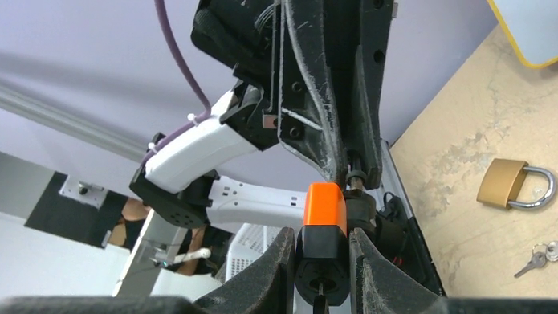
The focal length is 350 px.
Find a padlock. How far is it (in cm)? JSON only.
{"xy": [508, 170], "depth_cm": 46.5}
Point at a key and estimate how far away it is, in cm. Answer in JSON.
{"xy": [539, 258], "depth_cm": 40.0}
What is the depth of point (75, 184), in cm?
110.3
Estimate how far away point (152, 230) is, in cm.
119.5
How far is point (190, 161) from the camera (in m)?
0.43
